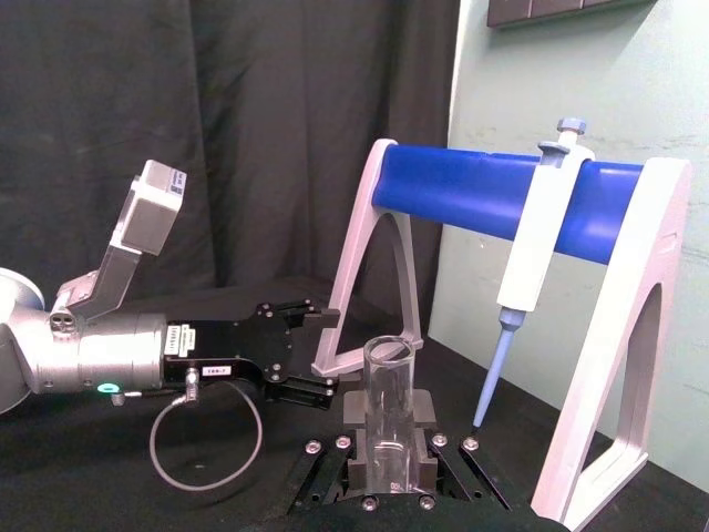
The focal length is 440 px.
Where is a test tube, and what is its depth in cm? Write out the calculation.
Pixel: (390, 426)
Endpoints: (366, 414), (413, 414)
Size in the image = 413 - 366 = 47 px
Real size: about 1.5 cm
Depth = focal length * real size / size in the image = 440 * 1.5 / 47 = 14.0 cm
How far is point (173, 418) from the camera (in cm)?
43.6
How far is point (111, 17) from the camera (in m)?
0.58
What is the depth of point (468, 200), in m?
0.39
